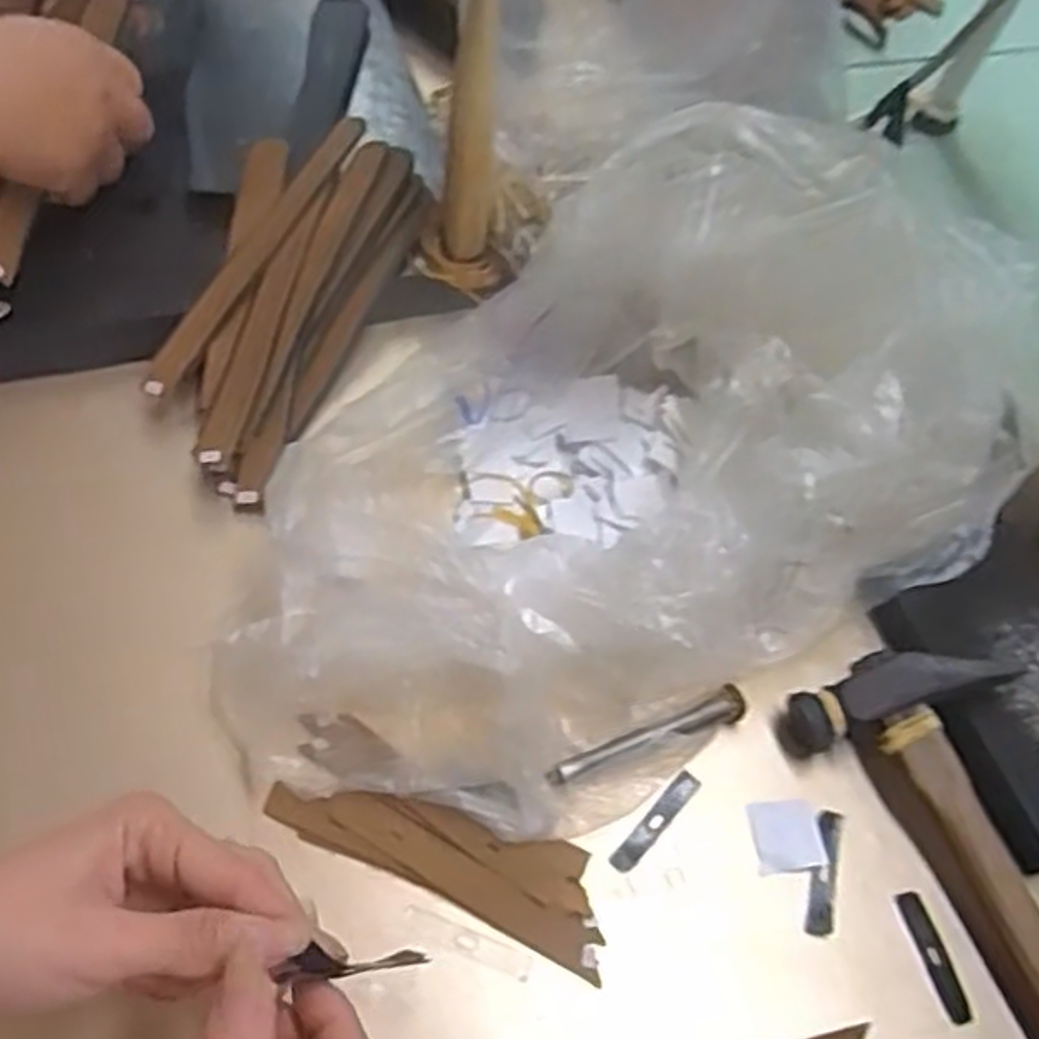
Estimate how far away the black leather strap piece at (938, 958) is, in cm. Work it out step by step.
Endpoints: (904, 892), (966, 1025)
Real size ≈ 5.9 cm
Size in pixels = √((966 - 904)² + (1025 - 892)²) = 147 px
Focal length ≈ 1020 px
Depth = focal length · real size / size in pixels = 1020 · 5.9 / 147 = 40.9 cm
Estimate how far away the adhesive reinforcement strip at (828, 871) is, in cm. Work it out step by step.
Endpoints: (829, 810), (818, 938)
Real size ≈ 5.3 cm
Size in pixels = √((829 - 818)² + (938 - 810)²) = 128 px
Depth = focal length · real size / size in pixels = 1020 · 5.3 / 128 = 42.2 cm
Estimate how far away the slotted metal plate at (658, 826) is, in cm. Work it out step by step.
Endpoints: (692, 775), (616, 871)
Real size ≈ 5.1 cm
Size in pixels = √((692 - 616)² + (871 - 775)²) = 122 px
Depth = focal length · real size / size in pixels = 1020 · 5.1 / 122 = 42.6 cm
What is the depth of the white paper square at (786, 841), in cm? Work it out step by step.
Endpoints: (751, 839), (822, 839)
Real size ≈ 3.0 cm
Size in pixels = 822 - 751 = 71 px
Depth = focal length · real size / size in pixels = 1020 · 3.0 / 71 = 43.1 cm
